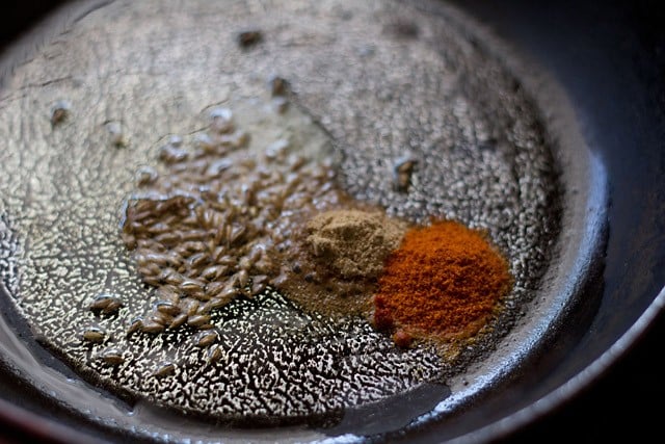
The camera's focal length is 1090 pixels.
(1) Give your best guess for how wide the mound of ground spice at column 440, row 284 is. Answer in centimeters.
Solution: 2.8 cm.
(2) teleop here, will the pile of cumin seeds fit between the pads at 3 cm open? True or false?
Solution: False.
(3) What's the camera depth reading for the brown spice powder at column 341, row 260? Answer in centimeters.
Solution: 21.7 cm.
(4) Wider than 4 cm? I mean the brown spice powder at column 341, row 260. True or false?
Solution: False.
